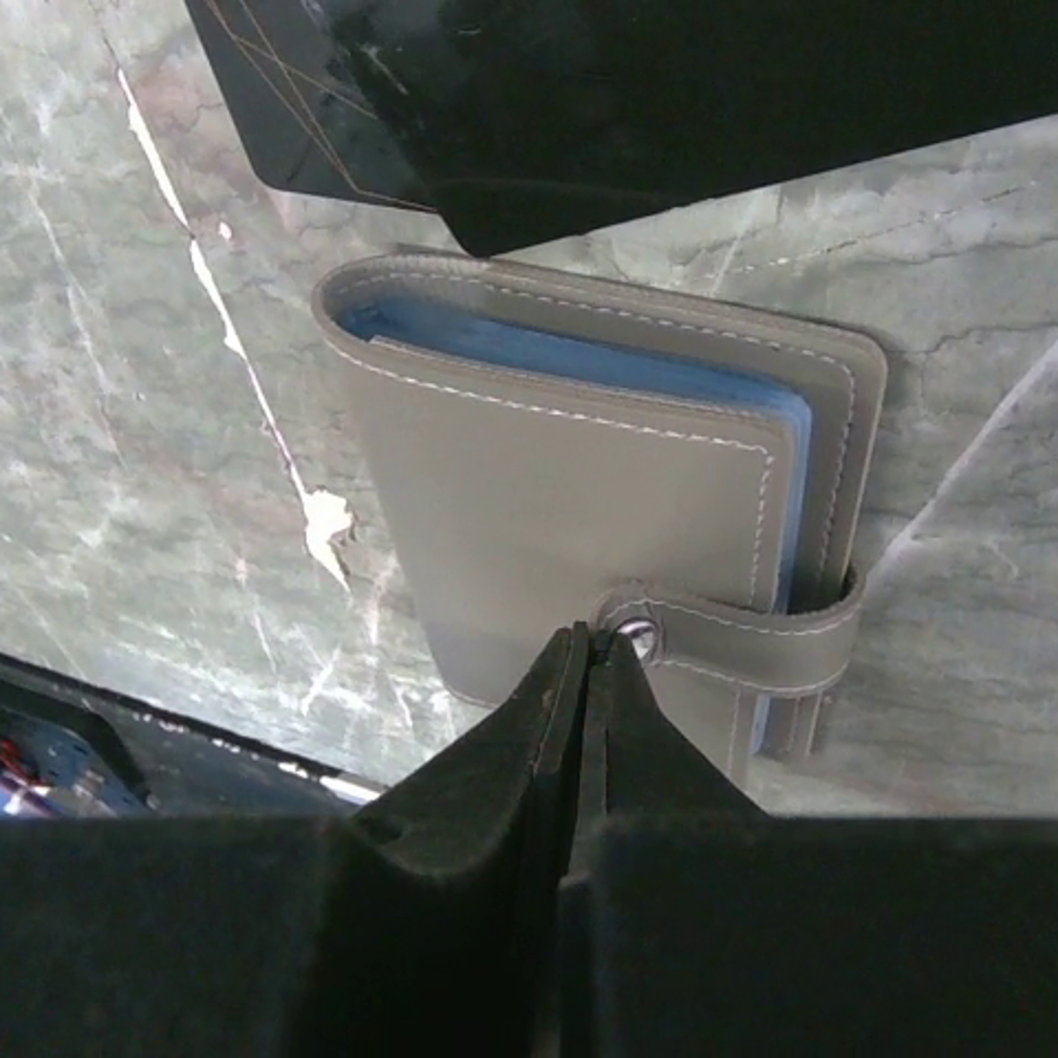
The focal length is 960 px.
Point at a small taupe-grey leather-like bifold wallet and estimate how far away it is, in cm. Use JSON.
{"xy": [613, 430], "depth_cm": 13.3}
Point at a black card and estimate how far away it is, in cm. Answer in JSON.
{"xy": [549, 120], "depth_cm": 11.7}
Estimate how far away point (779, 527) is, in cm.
13.5
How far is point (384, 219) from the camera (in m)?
0.14
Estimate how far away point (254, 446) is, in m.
0.20
